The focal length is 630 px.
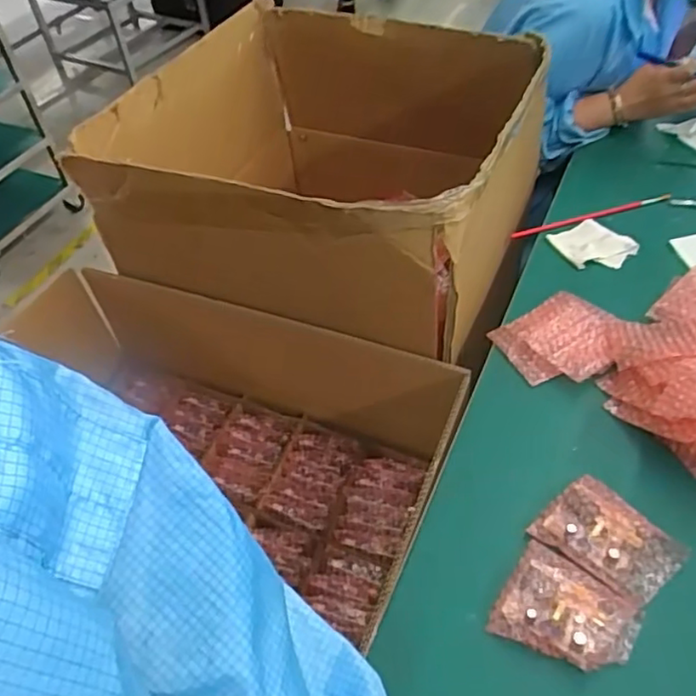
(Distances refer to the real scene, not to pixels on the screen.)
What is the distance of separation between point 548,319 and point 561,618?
38.0cm

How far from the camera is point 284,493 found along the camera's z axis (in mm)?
958

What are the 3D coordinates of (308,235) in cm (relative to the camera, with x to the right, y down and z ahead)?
(-4.7, -13.4, 75.4)

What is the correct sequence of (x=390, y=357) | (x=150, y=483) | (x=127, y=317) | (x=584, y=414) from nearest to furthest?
(x=150, y=483), (x=584, y=414), (x=390, y=357), (x=127, y=317)

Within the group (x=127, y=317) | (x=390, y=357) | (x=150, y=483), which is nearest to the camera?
(x=150, y=483)

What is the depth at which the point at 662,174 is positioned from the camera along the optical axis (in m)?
1.036

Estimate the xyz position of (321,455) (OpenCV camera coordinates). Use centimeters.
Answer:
(-4.3, 17.2, 101.1)

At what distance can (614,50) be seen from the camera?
1.052 metres

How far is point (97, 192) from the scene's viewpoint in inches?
34.35

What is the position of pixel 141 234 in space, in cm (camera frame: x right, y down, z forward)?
(-29.4, -16.2, 89.9)

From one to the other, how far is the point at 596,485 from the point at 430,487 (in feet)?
0.569

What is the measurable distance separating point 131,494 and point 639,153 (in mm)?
1060

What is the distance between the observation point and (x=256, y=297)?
904 mm

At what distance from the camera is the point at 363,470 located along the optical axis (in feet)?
3.208

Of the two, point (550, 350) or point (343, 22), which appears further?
point (343, 22)

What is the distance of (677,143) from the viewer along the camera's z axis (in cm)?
108.3

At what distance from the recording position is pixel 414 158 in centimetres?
130.4

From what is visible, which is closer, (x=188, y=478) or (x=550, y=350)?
(x=188, y=478)

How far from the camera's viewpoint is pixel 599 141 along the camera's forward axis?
1.127m

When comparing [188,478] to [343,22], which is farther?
[343,22]

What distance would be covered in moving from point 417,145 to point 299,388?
1.882 ft

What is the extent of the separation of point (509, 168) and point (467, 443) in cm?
37.2

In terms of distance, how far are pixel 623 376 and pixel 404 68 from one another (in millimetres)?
702
